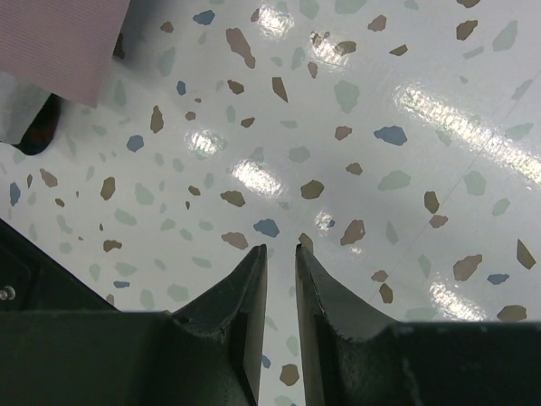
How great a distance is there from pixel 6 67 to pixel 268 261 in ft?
0.607

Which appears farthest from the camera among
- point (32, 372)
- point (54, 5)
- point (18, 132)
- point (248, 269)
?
point (18, 132)

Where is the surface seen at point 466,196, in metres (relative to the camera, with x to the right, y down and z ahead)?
(0.118, -0.004, 0.209)

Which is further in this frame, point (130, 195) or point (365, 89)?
point (130, 195)

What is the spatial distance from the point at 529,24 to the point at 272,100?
150mm

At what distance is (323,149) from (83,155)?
195mm

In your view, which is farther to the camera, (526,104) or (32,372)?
(526,104)

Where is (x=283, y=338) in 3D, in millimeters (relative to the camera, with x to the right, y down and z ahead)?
(10, 100, 260)

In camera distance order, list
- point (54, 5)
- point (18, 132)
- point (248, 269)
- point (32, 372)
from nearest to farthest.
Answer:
1. point (32, 372)
2. point (248, 269)
3. point (54, 5)
4. point (18, 132)

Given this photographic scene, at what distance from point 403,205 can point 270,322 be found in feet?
0.415

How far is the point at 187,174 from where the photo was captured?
0.869 feet

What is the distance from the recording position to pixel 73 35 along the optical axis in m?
0.192

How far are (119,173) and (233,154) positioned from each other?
0.099 metres

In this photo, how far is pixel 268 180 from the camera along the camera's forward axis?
0.246m

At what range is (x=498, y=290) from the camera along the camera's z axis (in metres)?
0.210

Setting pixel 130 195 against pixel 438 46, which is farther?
pixel 130 195

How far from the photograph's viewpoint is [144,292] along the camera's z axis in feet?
0.961

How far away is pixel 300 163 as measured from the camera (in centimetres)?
23.8

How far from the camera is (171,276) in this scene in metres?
0.282

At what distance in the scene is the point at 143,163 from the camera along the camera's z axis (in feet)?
0.903

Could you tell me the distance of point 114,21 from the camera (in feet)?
0.656

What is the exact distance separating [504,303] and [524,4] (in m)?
0.170

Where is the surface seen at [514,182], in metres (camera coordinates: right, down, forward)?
(0.141, -0.012, 0.200)
